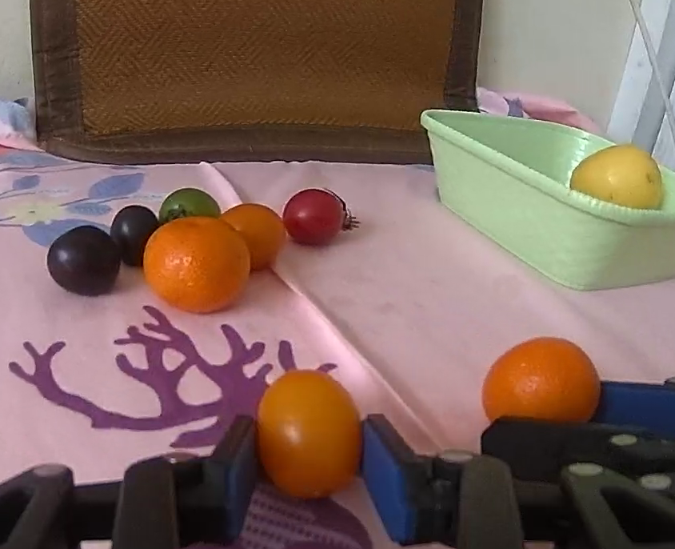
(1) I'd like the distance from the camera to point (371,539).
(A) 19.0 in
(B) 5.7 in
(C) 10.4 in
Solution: B
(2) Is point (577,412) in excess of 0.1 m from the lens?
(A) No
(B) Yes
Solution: B
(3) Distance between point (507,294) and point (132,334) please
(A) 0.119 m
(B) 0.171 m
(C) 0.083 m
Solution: B
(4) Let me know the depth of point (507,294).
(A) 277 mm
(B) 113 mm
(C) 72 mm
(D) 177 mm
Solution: A
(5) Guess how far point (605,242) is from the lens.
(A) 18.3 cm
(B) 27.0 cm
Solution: B
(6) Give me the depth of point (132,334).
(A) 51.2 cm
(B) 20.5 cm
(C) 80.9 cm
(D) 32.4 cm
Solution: B
